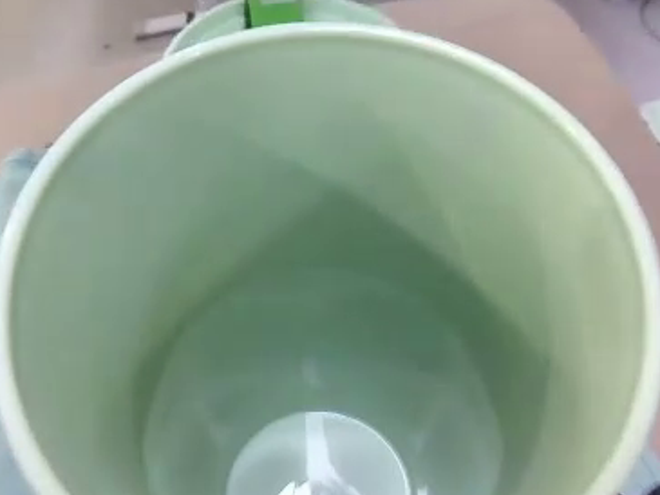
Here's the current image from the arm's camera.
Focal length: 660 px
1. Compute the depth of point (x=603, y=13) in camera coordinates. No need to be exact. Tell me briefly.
From where the picture was taken, point (x=603, y=13) is about 1.88 m away.
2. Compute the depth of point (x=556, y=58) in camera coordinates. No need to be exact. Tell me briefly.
From where the picture was taken, point (x=556, y=58) is about 0.48 m away.
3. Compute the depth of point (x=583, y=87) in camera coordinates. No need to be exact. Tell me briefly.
From where the picture was taken, point (x=583, y=87) is about 0.46 m away.
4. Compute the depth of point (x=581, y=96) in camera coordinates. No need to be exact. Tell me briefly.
From where the picture was taken, point (x=581, y=96) is about 0.45 m away.
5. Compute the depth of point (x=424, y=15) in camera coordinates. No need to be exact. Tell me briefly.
From where the picture was taken, point (x=424, y=15) is about 0.51 m away.
